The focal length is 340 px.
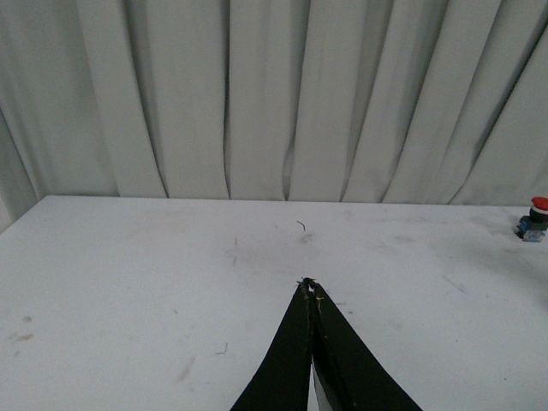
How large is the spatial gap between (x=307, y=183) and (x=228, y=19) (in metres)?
0.311

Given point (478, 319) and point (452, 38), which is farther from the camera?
point (452, 38)

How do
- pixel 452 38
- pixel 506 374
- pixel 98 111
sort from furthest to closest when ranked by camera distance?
1. pixel 98 111
2. pixel 452 38
3. pixel 506 374

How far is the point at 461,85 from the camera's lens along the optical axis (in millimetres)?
532

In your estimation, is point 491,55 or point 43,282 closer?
point 43,282

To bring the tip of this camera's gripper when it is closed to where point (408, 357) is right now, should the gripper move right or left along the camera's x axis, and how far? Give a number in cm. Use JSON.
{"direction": "right", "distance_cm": 14.9}

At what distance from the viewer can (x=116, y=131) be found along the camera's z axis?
0.574m

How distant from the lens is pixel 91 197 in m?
0.681

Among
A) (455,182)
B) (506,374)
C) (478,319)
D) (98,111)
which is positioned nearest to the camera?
(506,374)

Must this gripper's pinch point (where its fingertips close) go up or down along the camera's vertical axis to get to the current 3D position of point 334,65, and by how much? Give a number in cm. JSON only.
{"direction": "up", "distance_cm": 24.2}

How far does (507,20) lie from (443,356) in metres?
0.474

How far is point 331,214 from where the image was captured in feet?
2.165

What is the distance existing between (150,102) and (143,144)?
0.074 meters

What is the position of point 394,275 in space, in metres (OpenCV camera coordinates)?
(0.184, 0.100, 0.523)

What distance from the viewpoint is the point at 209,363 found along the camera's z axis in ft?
1.252

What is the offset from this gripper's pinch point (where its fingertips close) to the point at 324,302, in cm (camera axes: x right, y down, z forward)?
(0.4, 0.2, -1.4)

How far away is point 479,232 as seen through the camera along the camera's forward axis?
0.629m

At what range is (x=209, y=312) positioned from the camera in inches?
17.49

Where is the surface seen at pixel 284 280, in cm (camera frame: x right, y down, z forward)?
(1.5, 10.3, 50.5)

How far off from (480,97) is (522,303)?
1.073ft

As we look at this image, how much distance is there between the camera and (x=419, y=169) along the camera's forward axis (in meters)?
0.637

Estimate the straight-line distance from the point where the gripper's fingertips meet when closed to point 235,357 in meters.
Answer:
0.327

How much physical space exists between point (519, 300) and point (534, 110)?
32.5 centimetres

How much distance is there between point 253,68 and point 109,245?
1.201ft

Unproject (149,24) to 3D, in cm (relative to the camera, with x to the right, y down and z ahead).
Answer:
(-18.0, -26.8, 48.7)

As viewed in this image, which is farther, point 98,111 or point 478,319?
point 98,111

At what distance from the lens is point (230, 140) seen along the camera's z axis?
601 millimetres
